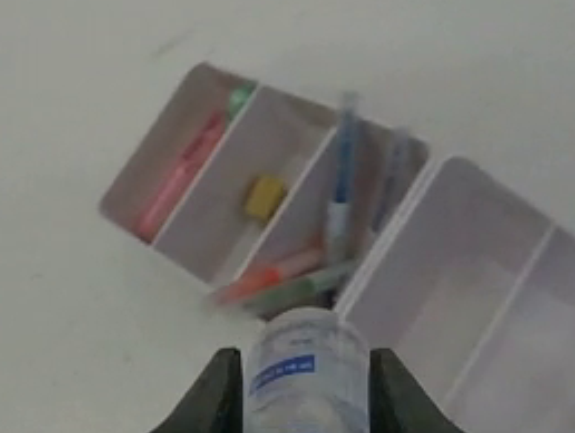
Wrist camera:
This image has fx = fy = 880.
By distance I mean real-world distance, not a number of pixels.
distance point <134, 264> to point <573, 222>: 0.241 m
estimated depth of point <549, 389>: 0.431 m
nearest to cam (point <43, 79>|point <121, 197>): point <121, 197>
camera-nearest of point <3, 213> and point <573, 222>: point <573, 222>
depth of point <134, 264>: 0.499 m
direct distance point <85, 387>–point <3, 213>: 0.118 m
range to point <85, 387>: 0.484 m
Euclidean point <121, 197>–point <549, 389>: 0.234 m
